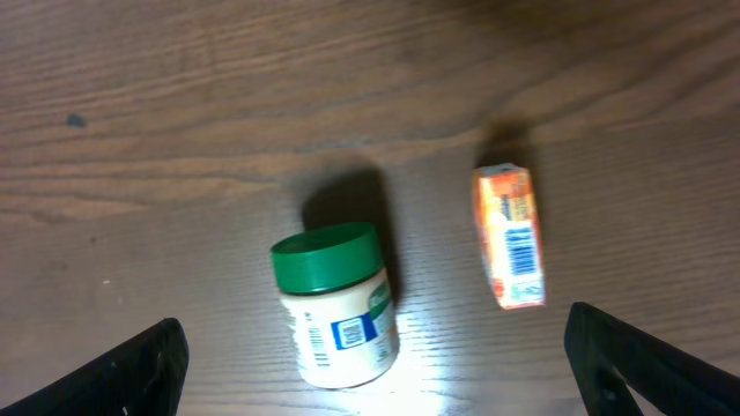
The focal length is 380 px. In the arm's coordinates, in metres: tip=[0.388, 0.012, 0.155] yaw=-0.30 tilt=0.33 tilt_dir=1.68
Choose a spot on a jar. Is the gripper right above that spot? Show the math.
Jar: pixel (327, 259)
Where the gripper would land: (400, 227)
Gap right in the picture ≈ -0.036 m
Gap up in the picture ≈ -0.007 m
Picture right, in the arm's axes = (cos(yaw), sin(yaw)) = (cos(-0.30), sin(-0.30)) = (0.955, -0.296)
Picture up, in the arm's axes = (-sin(yaw), cos(yaw)) = (0.296, 0.955)
Move = gap right * picture right + gap up * picture up = -0.036 * (0.955, -0.296) + (-0.007) * (0.296, 0.955) = (-0.036, 0.004) m
Target = tip + move = (0.388, 0.012) + (-0.036, 0.004) = (0.352, 0.016) m
Length of the move = sqrt((-0.036)^2 + 0.004^2) = 0.036 m
Lined up (within 0.02 m)? 0.036 >= 0.02, so no
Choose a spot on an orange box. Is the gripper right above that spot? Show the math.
Orange box: pixel (504, 207)
Where the gripper would land: (400, 227)
Gap right in the picture ≈ 0.056 m
Gap up in the picture ≈ 0.022 m
Picture right, in the arm's axes = (cos(yaw), sin(yaw)) = (cos(-0.30), sin(-0.30)) = (0.955, -0.296)
Picture up, in the arm's axes = (-sin(yaw), cos(yaw)) = (0.296, 0.955)
Move = gap right * picture right + gap up * picture up = 0.056 * (0.955, -0.296) + 0.022 * (0.296, 0.955) = (0.060, 0.004) m
Target = tip + move = (0.388, 0.012) + (0.060, 0.004) = (0.448, 0.016) m
Length of the move = sqrt(0.060^2 + 0.004^2) = 0.060 m
Lined up (within 0.02 m)? 0.060 >= 0.02, so no
